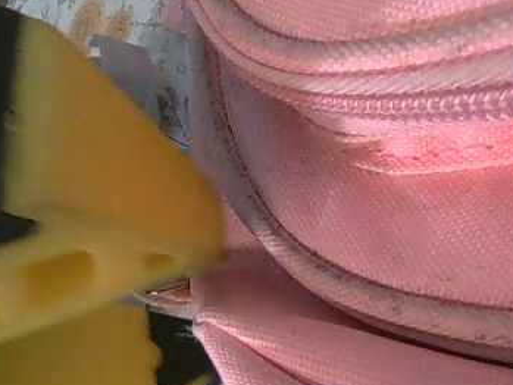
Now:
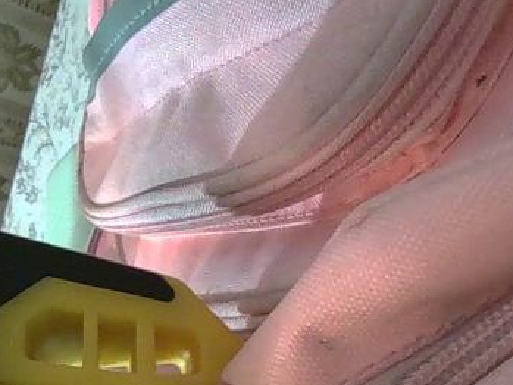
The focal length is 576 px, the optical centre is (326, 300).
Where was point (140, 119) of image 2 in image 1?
out of view
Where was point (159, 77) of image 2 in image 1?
out of view
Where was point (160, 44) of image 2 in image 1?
out of view
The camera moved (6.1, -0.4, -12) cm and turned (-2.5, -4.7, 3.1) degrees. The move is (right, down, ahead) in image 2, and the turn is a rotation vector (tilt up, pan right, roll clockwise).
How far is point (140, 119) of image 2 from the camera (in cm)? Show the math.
In image 1: out of view, so can't triangulate
Estimated depth ≈ 14.6 cm
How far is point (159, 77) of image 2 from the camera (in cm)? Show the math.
In image 1: out of view, so can't triangulate
Estimated depth ≈ 13.9 cm
